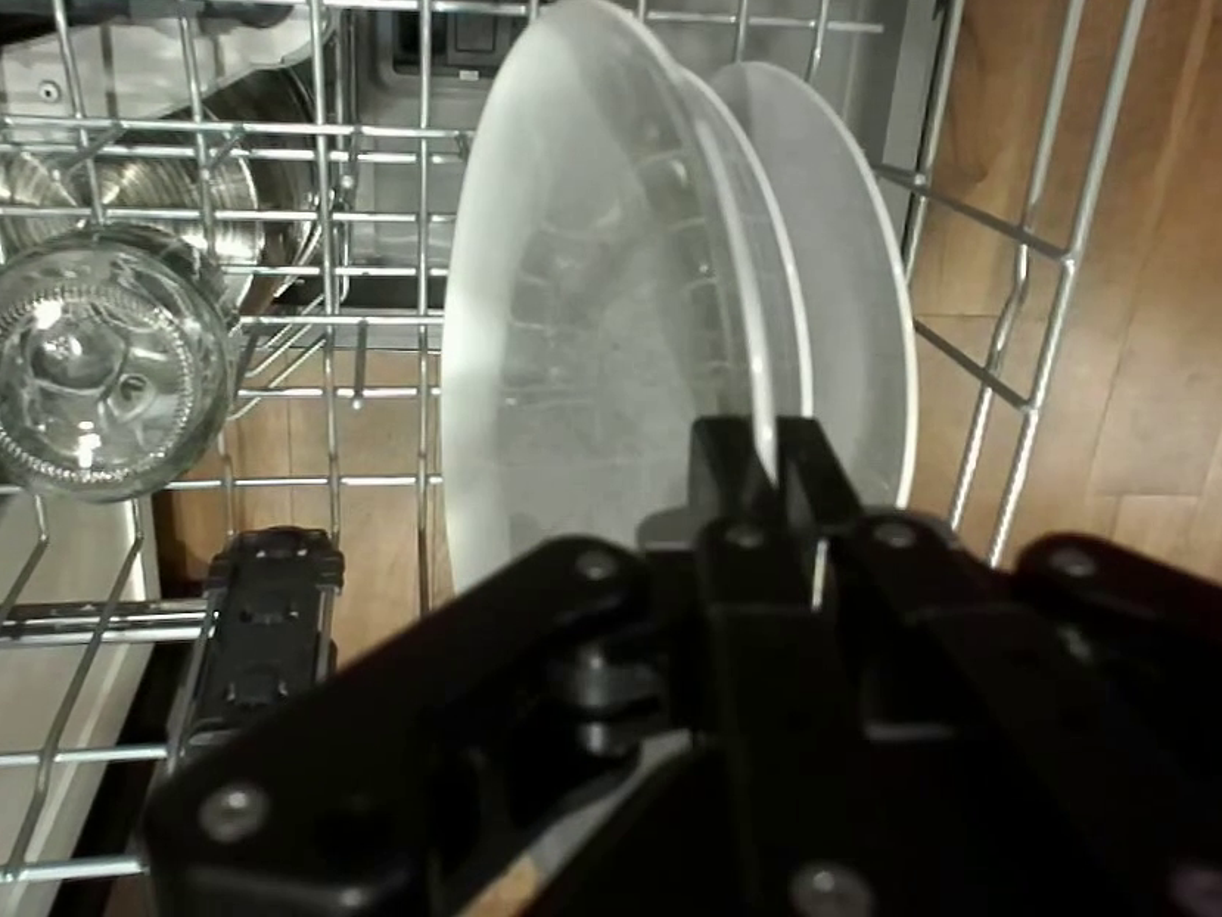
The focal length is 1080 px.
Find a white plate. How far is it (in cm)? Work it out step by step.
Location: (854, 288)
Opposite edges: (773, 66), (908, 493)
Size in the image = √((908 - 773)² + (493 - 66)²) = 448 px
Real size ≈ 14.4 cm
Distance = focal length · real size / size in the image = 1080 · 14.4 / 448 = 34.7 cm
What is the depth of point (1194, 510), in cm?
130.4
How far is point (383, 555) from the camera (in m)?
1.23
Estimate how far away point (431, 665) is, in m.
0.10
